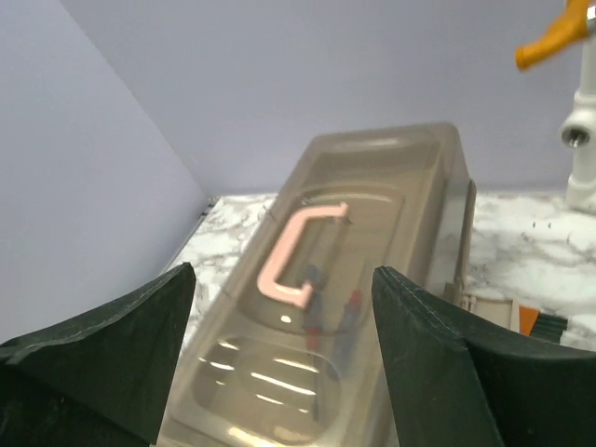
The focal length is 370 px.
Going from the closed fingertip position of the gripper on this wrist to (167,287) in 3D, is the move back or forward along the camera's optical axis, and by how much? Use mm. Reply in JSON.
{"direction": "back", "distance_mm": 31}

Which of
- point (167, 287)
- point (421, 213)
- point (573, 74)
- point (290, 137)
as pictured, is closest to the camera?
point (167, 287)

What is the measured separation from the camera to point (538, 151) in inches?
20.37

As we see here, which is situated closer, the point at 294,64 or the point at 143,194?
the point at 294,64

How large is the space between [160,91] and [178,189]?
228 mm

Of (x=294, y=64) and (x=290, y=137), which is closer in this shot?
(x=294, y=64)

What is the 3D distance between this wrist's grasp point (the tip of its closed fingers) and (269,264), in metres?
0.207

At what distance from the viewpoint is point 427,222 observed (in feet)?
1.113

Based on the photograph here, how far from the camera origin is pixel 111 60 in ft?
2.348

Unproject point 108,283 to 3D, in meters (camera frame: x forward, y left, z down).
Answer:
(0.729, 0.387, 0.112)

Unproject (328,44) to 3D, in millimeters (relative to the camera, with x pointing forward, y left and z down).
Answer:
(523, -40, -265)

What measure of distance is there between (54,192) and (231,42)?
1.333ft

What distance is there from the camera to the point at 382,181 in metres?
0.391

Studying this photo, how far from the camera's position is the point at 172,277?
12.5cm

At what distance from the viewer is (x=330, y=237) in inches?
14.05

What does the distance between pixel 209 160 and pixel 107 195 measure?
22.9cm

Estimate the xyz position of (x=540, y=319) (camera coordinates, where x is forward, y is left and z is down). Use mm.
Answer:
(423, -282, 108)

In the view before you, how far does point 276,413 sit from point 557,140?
50.7 cm

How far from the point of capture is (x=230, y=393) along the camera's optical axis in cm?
28.5

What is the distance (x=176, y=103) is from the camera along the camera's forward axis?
73.9cm

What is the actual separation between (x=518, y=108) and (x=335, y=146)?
255mm

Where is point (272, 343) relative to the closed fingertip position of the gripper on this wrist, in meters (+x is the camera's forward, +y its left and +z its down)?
(0.150, 0.017, 0.076)

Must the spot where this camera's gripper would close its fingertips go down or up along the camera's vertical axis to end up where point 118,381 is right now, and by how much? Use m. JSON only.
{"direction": "down", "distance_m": 0.018}

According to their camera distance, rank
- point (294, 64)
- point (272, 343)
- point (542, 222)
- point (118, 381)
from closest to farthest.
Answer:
point (118, 381) < point (272, 343) < point (542, 222) < point (294, 64)

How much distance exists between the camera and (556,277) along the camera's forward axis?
456 millimetres

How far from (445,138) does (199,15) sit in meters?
0.429

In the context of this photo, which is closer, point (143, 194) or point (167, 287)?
point (167, 287)
